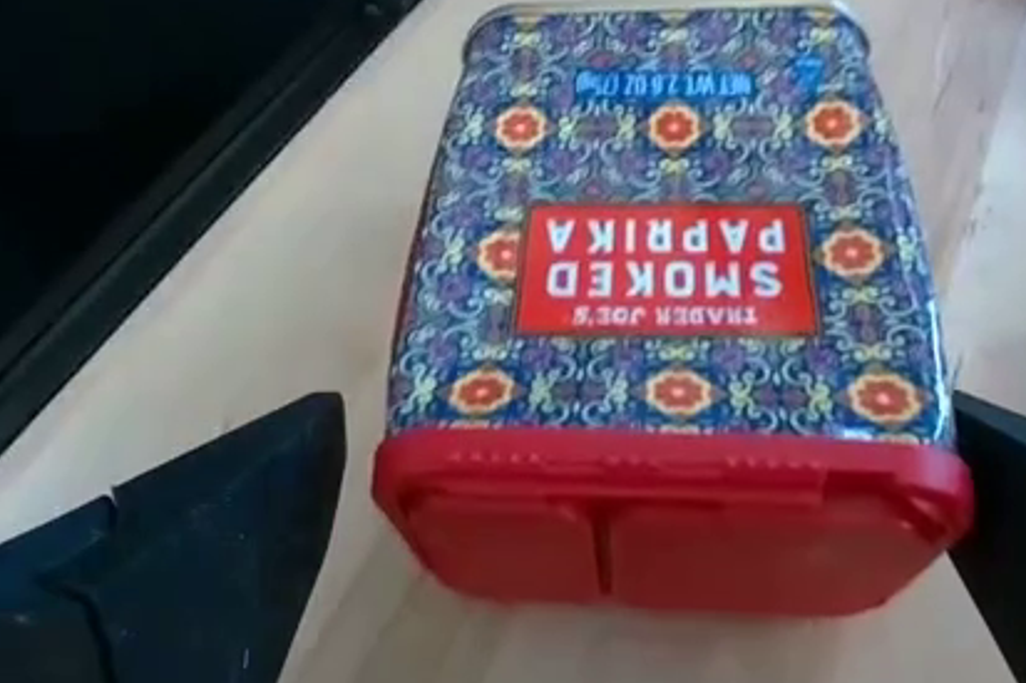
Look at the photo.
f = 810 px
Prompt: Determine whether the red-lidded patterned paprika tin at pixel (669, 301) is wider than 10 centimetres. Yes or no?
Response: No

